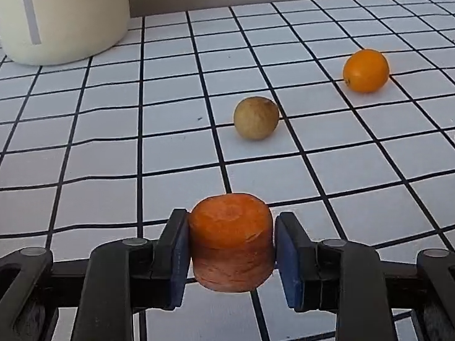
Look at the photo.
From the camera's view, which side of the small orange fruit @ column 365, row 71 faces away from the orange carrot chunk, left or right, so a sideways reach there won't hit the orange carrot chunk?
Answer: right
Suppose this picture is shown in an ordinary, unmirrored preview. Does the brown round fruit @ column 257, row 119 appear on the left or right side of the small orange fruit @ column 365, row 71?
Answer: left
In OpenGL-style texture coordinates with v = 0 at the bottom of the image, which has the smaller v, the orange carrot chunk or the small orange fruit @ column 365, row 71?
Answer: the orange carrot chunk
